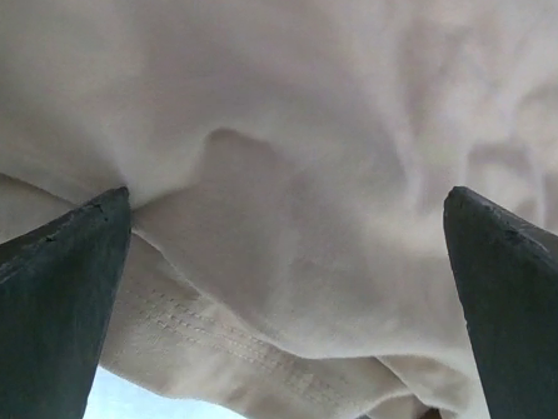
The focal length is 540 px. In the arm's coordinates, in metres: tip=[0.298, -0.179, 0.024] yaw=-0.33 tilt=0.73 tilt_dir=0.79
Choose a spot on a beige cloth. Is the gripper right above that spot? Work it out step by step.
Beige cloth: pixel (292, 30)
Where the gripper would land: (266, 186)
Gap right in the image ≈ 0.009 m
Gap up in the image ≈ 0.047 m
Image right, in the arm's axes = (cos(yaw), sin(yaw)) = (cos(-0.33), sin(-0.33)) = (0.946, -0.324)
Image up, in the arm's axes = (-sin(yaw), cos(yaw)) = (0.324, 0.946)
Move = gap right × image right + gap up × image up = 0.009 × (0.946, -0.324) + 0.047 × (0.324, 0.946) = (0.024, 0.042) m
New position = tip + move = (0.298, -0.179) + (0.024, 0.042) = (0.322, -0.137) m
Length of the move = √(0.024² + 0.042²) = 0.048 m
Lined up (within 0.02 m)? 0.048 ≥ 0.02, so no
